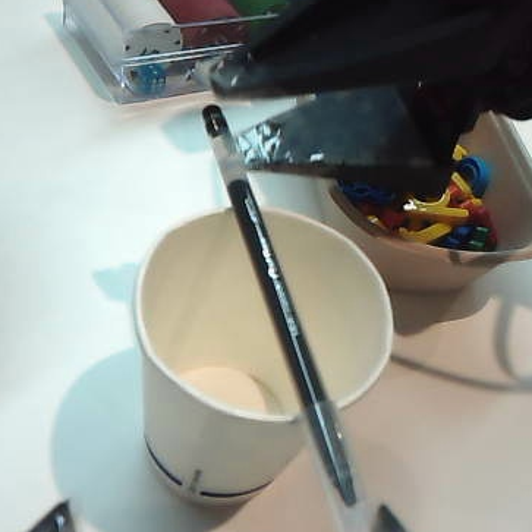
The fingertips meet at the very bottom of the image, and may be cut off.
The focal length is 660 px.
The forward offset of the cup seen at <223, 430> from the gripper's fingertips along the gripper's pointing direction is 0.064 m.
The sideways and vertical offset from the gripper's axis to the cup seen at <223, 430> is 0.008 m left and 0.041 m down.
